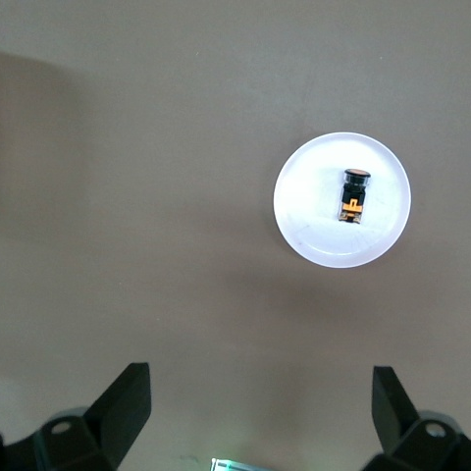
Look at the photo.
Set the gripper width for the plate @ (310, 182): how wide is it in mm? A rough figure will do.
186 millimetres
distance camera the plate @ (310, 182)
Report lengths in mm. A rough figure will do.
525 millimetres
